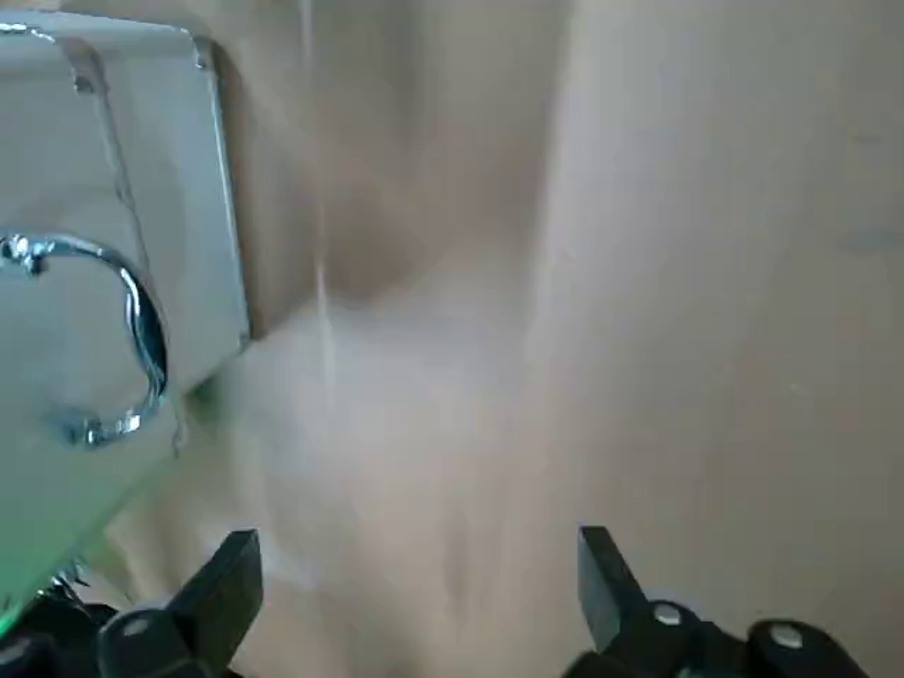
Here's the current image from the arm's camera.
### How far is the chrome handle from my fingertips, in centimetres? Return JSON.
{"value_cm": 24.3}

